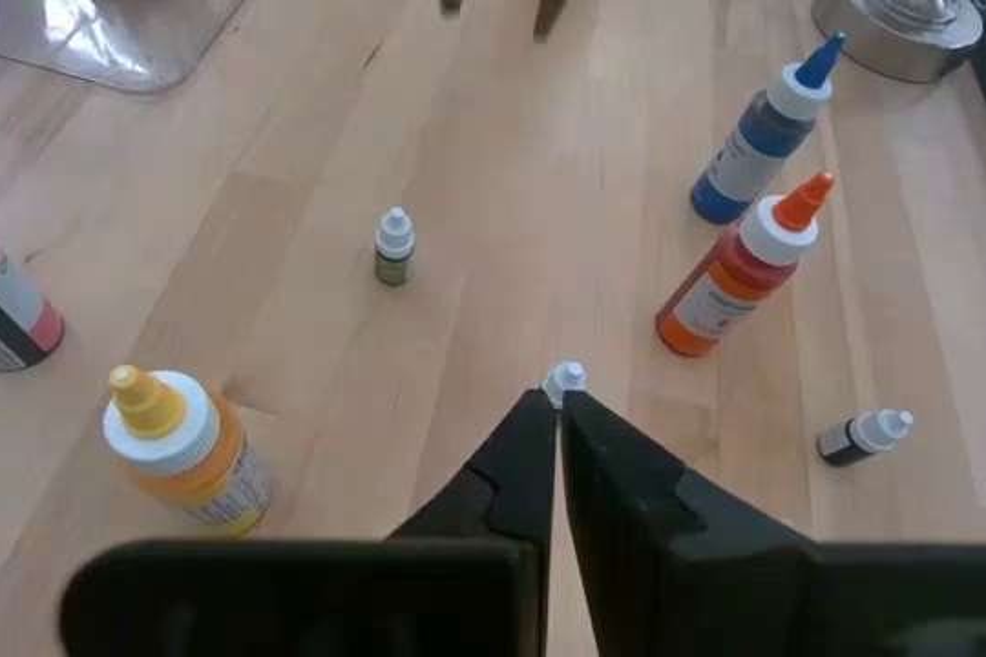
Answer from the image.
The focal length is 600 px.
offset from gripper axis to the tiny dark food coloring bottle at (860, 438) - 16.4 cm to the right and 9.2 cm down.
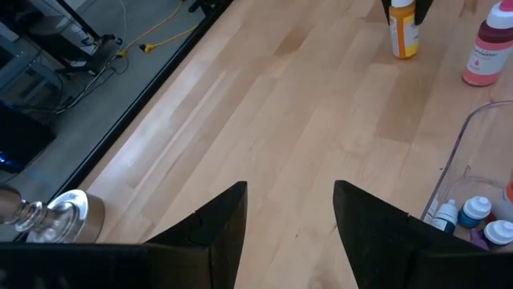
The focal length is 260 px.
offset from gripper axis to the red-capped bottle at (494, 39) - 24.1 cm to the right and 7.0 cm up.
